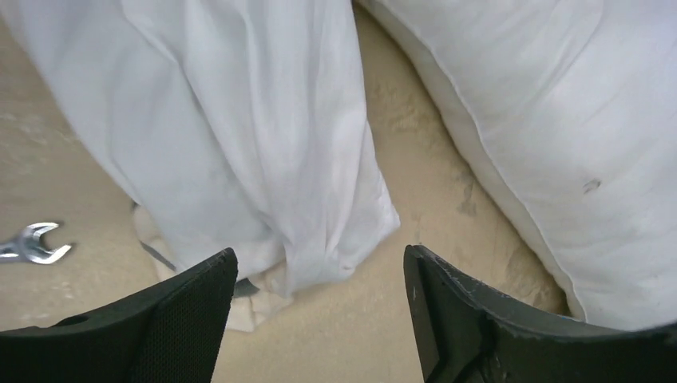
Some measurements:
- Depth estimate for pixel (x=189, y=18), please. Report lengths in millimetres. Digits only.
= 220
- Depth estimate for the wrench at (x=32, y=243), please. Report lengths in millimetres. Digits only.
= 263
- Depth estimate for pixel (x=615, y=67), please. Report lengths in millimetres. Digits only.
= 278
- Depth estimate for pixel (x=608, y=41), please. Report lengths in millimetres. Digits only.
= 273
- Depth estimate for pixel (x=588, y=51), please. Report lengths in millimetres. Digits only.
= 275
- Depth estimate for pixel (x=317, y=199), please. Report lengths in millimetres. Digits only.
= 244
